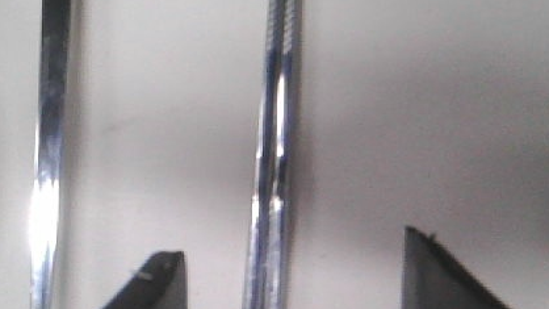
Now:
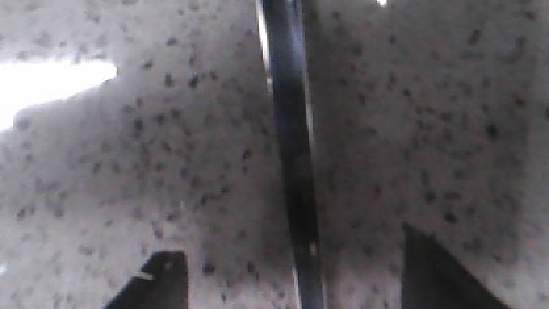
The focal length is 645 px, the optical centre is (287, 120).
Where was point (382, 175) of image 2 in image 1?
out of view
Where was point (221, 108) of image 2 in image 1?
out of view
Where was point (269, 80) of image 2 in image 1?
out of view
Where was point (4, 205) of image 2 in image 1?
out of view
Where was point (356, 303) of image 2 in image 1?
out of view
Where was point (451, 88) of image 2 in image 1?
out of view
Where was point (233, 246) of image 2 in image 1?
out of view
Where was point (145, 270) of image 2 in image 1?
on the gripper
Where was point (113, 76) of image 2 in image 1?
out of view
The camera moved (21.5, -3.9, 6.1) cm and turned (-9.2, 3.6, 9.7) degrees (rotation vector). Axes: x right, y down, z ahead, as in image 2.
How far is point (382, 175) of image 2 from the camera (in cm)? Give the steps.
In image 1: out of view, so can't triangulate
Estimated depth ≈ 13.5 cm
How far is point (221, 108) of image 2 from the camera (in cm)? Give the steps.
In image 1: out of view, so can't triangulate
Estimated depth ≈ 12.8 cm
